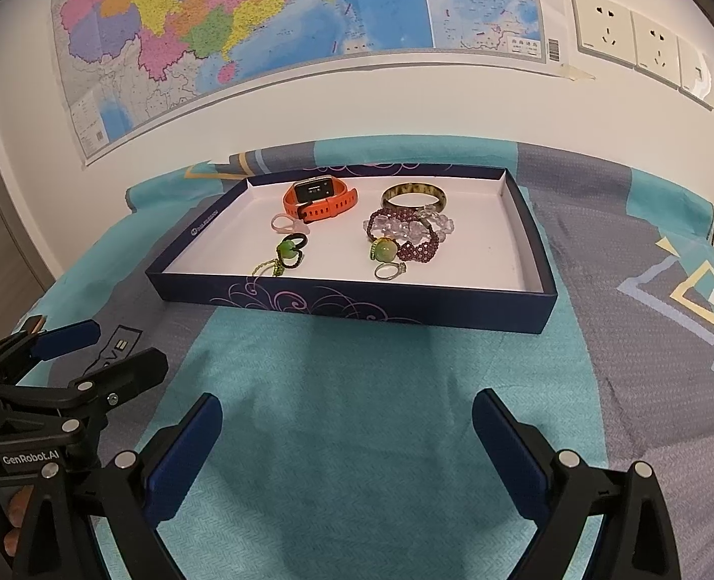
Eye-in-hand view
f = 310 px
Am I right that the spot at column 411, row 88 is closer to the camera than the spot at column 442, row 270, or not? No.
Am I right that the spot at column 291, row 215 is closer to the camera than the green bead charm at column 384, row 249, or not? No.
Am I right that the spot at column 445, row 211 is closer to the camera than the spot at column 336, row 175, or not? Yes.
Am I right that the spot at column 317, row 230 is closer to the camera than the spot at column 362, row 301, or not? No.
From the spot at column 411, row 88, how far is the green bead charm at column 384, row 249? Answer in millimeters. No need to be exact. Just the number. 236
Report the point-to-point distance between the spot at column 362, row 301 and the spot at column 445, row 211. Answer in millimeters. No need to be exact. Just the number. 145
